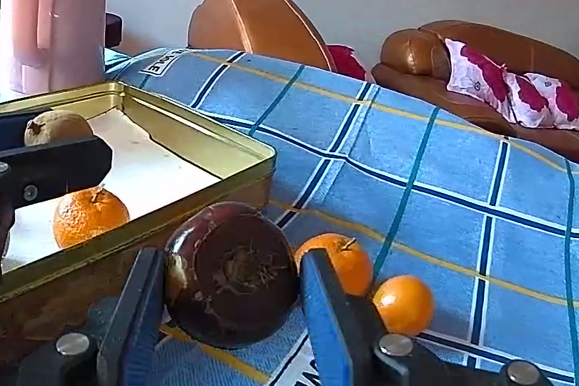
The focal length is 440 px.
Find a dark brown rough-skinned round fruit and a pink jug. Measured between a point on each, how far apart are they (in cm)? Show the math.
Dark brown rough-skinned round fruit: pixel (230, 269), depth ≈ 11.2 cm
Pink jug: pixel (51, 21), depth ≈ 42.9 cm
Difference in the image plane ≈ 25.3 cm
Depth difference = 42.9 - 11.2 = 31.7 cm
Straight-line distance = √(difference in the image plane² + depth difference²) = √(25.3² + 31.7²) = 40.6 cm
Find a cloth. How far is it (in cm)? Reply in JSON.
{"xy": [536, 243], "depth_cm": 28.8}
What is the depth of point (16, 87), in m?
0.46
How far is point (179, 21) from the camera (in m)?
2.50
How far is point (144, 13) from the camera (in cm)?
246.0
